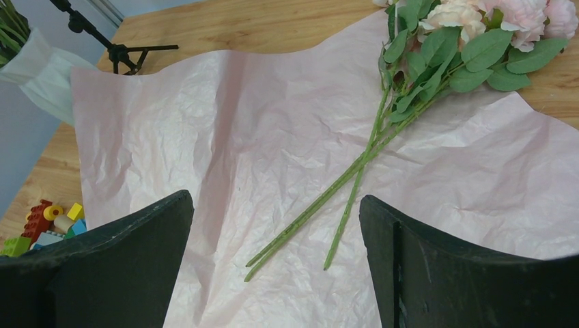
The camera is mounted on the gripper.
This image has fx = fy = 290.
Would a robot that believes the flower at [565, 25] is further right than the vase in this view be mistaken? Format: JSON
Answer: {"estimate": "no"}
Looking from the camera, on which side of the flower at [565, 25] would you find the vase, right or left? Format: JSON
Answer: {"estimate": "left"}
